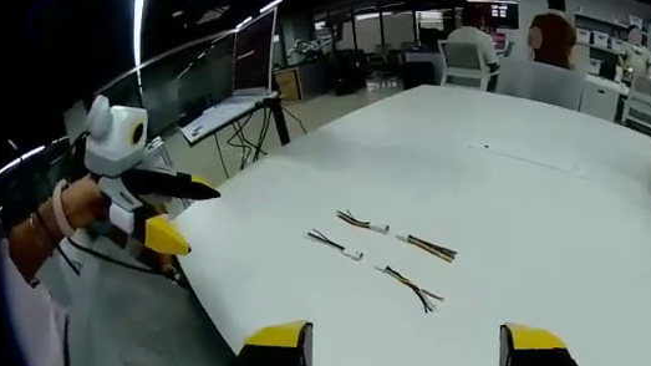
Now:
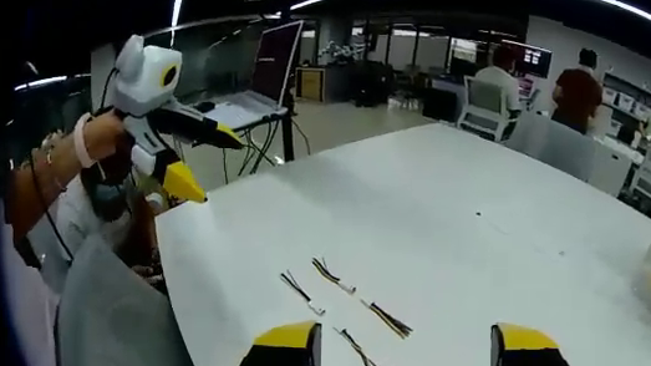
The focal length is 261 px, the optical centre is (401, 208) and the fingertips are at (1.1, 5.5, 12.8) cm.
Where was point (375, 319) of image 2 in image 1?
[416, 250]
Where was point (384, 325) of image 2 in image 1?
[426, 254]
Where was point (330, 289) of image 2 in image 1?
[362, 234]
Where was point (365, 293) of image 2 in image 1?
[398, 228]
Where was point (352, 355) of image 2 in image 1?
[402, 289]
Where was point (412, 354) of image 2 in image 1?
[465, 275]
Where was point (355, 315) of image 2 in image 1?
[394, 251]
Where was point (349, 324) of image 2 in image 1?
[390, 260]
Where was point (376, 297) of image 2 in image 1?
[410, 230]
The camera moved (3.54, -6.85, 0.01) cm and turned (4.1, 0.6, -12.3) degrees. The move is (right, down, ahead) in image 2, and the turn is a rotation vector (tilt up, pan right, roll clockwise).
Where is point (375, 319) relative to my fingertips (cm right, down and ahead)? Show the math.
Same point in image 1: (416, 250)
Lens distortion: too large to triangulate
Depth by eye ≈ 32.6 cm
Right of the camera ≈ -3.5 cm
Down from the camera ≈ 14.8 cm
From the fingertips = (right, down, depth) - fingertips = (-3.5, 14.8, 32.6) - (1.1, 5.5, 12.8) = (-4.6, 9.3, 19.8) cm
Between the fingers? no
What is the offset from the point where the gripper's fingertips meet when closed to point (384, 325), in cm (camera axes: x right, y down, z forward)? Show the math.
Same point in image 1: (426, 254)
Lens distortion: too large to triangulate
Depth by eye ≈ 31.9 cm
Right of the camera ≈ -2.3 cm
Down from the camera ≈ 15.4 cm
From the fingertips = (right, down, depth) - fingertips = (-2.3, 15.4, 31.9) - (1.1, 5.5, 12.8) = (-3.4, 9.9, 19.1) cm
Between the fingers? no
